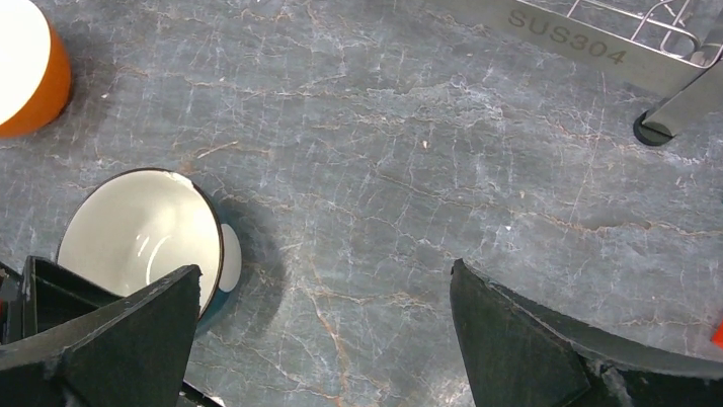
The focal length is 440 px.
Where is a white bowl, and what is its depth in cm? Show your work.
Location: (144, 229)
Edges: (83, 202), (238, 279)
Size in the image = sqrt((238 - 83)^2 + (279 - 202)^2) = 173 px
Real size: about 10.9 cm
Distance from the camera = focal length * real size / size in the image = 440 * 10.9 / 173 = 27.7 cm
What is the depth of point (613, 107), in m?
0.29
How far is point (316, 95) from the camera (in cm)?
33.0
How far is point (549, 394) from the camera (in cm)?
8.3
